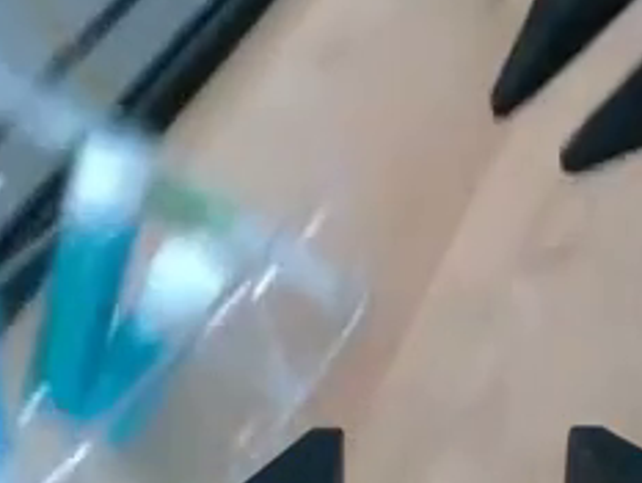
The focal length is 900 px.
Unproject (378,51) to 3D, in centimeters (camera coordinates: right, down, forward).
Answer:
(3.0, -9.6, 45.9)

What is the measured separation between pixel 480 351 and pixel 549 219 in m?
0.07

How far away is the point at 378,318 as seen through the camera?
34.3 cm

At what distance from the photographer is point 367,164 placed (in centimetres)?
40.4

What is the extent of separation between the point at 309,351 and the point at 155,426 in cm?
6.3

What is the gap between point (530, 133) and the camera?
1.317 ft

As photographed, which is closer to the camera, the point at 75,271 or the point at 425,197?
the point at 75,271

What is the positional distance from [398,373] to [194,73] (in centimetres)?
20.5

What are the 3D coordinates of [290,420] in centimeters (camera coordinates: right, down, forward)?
(-1.0, 6.4, 31.8)

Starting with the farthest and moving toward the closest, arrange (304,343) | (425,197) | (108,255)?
(425,197) → (304,343) → (108,255)

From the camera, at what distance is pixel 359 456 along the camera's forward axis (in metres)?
0.30

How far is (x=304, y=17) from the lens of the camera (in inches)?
19.31

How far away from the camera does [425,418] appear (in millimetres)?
310

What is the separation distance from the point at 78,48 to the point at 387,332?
6.062 feet

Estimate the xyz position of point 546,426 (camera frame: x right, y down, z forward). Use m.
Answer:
(0.078, 0.064, 0.300)

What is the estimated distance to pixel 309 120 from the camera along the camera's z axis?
1.415 feet

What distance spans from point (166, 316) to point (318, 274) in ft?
0.37

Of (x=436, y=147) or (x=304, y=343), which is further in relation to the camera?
(x=436, y=147)

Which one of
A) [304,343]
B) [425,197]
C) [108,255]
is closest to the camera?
[108,255]

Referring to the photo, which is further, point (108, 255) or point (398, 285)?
point (398, 285)

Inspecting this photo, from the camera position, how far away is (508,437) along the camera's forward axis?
299mm

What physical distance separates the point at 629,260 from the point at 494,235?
0.05m

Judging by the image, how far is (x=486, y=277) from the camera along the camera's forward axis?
1.145ft
